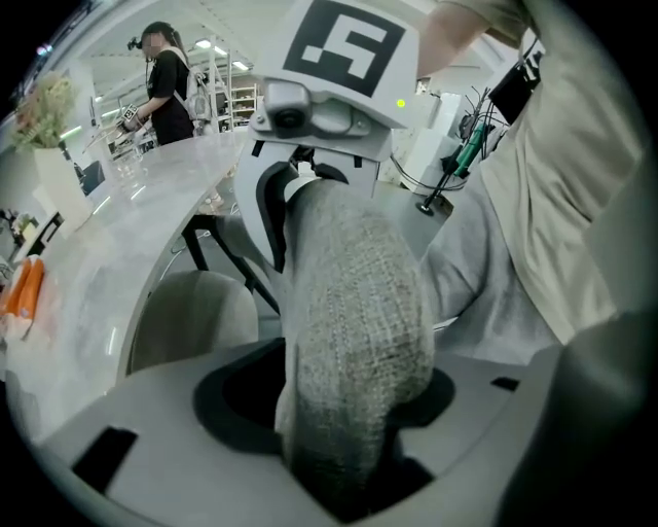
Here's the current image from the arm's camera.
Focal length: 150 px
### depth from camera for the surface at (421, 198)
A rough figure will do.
Around 206 centimeters.

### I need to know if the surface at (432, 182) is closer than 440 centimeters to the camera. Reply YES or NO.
YES

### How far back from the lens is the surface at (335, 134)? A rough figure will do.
Looks like 12 centimeters.

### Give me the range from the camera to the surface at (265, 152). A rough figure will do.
The depth is 12 centimeters.

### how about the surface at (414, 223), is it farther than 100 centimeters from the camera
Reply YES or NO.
YES

